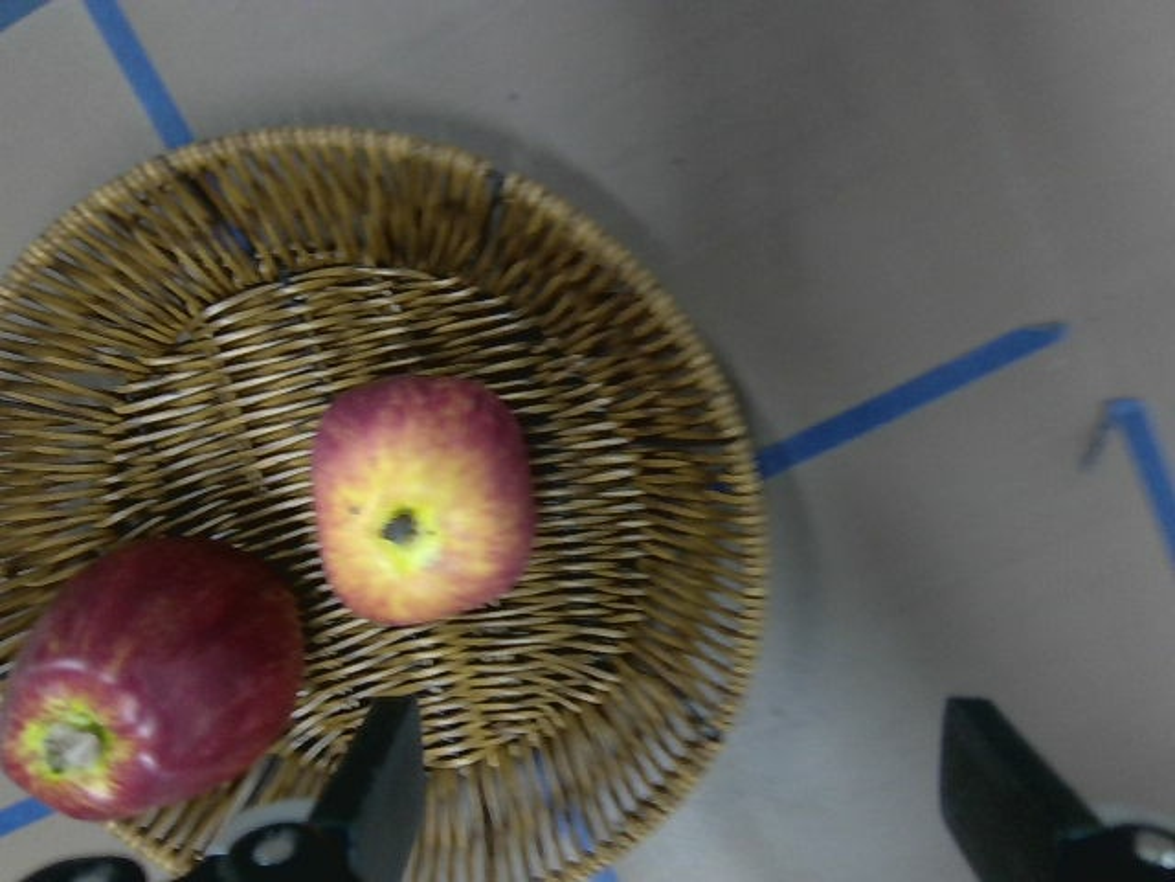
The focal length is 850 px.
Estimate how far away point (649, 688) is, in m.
0.287
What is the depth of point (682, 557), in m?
0.279
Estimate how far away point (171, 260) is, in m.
0.253
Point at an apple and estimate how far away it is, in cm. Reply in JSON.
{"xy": [417, 463], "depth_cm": 21.8}
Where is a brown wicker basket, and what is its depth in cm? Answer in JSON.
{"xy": [254, 274], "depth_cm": 26.5}
